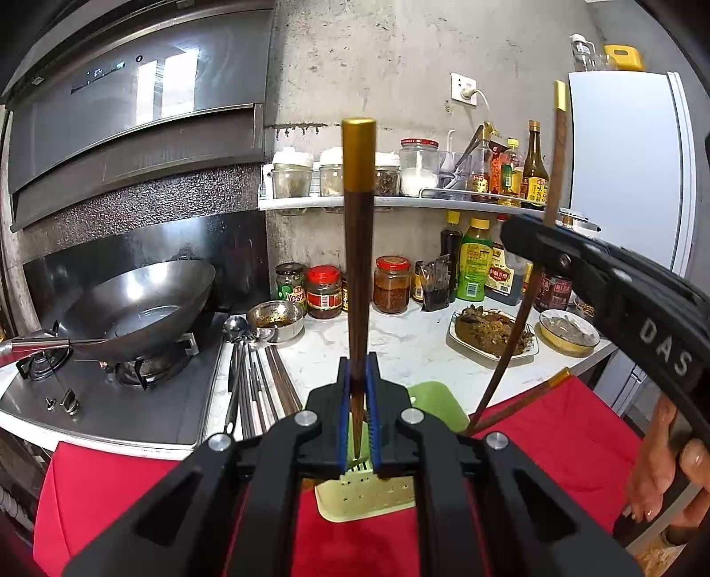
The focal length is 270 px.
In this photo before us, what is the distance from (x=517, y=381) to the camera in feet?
1.43

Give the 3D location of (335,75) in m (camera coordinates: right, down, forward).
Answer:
(-0.045, -0.523, 0.480)

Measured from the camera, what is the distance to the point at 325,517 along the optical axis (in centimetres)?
23.1

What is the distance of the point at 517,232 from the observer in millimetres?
110

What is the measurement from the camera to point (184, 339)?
17.74 inches

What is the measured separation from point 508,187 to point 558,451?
2.042 feet

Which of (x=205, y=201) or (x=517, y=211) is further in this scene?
(x=517, y=211)

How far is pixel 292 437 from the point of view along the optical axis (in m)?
0.07

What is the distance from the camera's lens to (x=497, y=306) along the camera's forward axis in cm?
72.6

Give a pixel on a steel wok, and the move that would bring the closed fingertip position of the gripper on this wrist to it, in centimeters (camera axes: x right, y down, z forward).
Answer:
(142, 306), offset (-48.6, -1.7, 36.0)

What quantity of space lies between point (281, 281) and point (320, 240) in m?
0.14

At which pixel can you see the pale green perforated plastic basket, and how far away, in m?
(368, 493), 0.205 m

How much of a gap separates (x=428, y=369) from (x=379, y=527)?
1.020ft

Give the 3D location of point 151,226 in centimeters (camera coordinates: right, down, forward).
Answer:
(-49.2, -17.6, 51.2)

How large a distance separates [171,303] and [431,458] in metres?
0.63

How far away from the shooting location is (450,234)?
2.243ft

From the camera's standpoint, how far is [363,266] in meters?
0.07

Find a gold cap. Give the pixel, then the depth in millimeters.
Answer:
(359,157), 50 millimeters

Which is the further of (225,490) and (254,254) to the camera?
(254,254)

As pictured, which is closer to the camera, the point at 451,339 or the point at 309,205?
the point at 309,205
